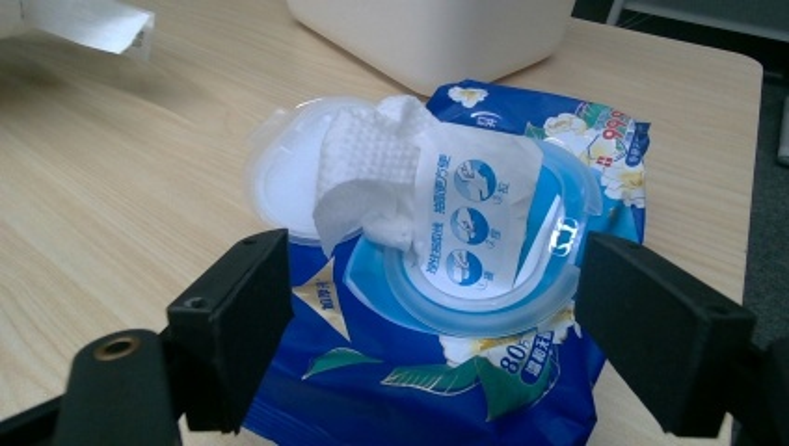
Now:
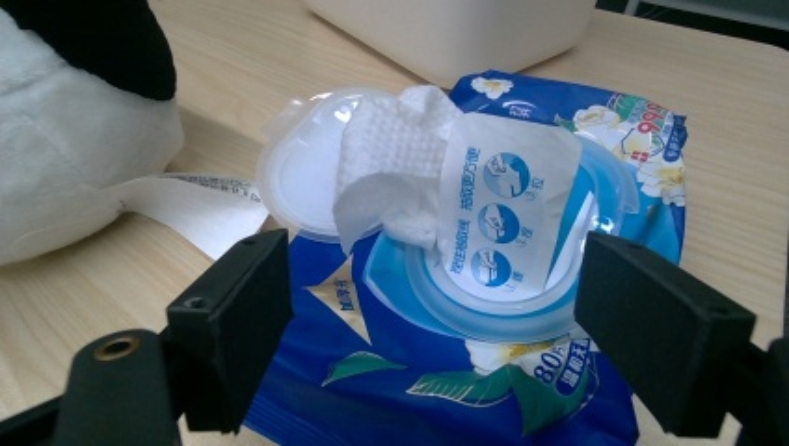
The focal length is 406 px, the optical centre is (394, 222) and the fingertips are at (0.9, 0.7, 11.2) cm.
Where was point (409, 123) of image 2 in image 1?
[385, 132]
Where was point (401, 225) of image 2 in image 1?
[379, 229]
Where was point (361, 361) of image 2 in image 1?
[340, 356]
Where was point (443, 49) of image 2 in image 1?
[424, 59]
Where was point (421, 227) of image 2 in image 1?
[398, 230]
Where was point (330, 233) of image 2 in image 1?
[311, 236]
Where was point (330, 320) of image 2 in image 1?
[311, 318]
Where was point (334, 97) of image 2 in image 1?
[317, 106]
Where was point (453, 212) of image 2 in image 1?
[427, 216]
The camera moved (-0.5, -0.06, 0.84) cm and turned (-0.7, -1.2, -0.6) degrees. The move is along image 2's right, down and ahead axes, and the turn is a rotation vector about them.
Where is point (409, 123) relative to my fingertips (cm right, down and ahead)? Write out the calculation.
Match in image 1: (385, 132)
Lens distortion: small
With the camera's turn undone = (385, 132) rotated by (0.7, 1.2, 0.6) degrees = (394, 127)
Parallax in x = 394 − 409 = -15 px
Pixels from centre = 394 − 394 = 0 px
Depth = (focal length × move right − pixels from centre × move ahead) / parallax = (406 × (-0.5) − 0 × 0.84) / (-15) = (-203 − 0) / (-15) = -203 / (-15) = 13.5 cm
Right of the camera = (x − centre x) × depth / focal length = (409 − 394) × 13.5 / 406 = 0.5 cm
Down from the camera = (y − centre y) × depth / focal length = (123 − 222) × 13.5 / 406 = -3.3 cm
Offset = (right, down, depth) − fingertips = (0.5, -3.3, 13.5) − (0.9, 0.7, 11.2) = (-0.4, -4.0, 2.3) cm
Between the fingers? no
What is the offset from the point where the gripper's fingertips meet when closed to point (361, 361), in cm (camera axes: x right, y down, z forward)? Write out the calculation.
Match in image 1: (340, 356)
Lens distortion: small
With the camera's turn undone = (340, 356) rotated by (0.7, 1.2, 0.6) degrees = (347, 350)
Parallax in x = 347 − 361 = -14 px
Pixels from centre = 347 − 394 = -47 px
Depth = (focal length × move right − pixels from centre × move ahead) / parallax = (406 × (-0.5) − (-47) × 0.84) / (-14) = (-203 − (-39.48)) / (-14) = -163.52 / (-14) = 11.7 cm
Right of the camera = (x − centre x) × depth / focal length = (361 − 394) × 11.7 / 406 = -1.0 cm
Down from the camera = (y − centre y) × depth / focal length = (361 − 222) × 11.7 / 406 = 4.0 cm
Offset = (right, down, depth) − fingertips = (-1.0, 4.0, 11.7) − (0.9, 0.7, 11.2) = (-1.9, 3.3, 0.5) cm
Between the fingers? no
